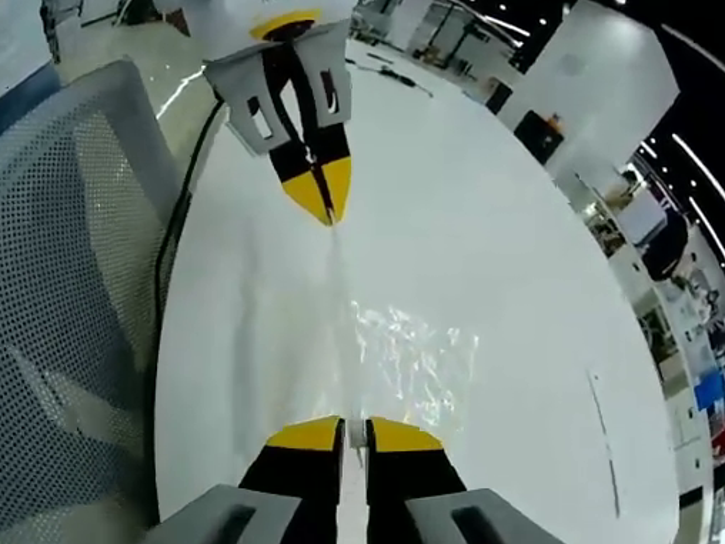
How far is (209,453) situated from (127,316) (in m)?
0.127

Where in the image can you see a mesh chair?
(22, 290)

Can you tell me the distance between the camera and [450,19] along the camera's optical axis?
12.855 feet

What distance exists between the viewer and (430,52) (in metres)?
4.473

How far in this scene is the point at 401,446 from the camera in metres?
0.083

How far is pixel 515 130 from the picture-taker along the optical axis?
212.5 cm

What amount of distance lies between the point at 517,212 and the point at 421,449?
0.640 metres

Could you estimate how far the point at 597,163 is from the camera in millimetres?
1842

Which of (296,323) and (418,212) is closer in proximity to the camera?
(296,323)

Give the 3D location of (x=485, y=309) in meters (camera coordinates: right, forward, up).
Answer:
(0.156, 0.357, -0.047)

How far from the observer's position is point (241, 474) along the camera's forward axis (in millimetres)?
158

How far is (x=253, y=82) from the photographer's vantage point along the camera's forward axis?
13.5 centimetres

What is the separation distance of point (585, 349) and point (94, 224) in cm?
68.3

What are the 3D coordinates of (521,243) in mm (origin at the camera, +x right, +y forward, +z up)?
(303, 515, 54)

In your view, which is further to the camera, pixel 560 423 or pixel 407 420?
pixel 560 423

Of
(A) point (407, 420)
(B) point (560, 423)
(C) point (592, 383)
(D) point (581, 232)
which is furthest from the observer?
(D) point (581, 232)

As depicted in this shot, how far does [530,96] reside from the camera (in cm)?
211.7

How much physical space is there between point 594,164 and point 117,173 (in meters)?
2.855
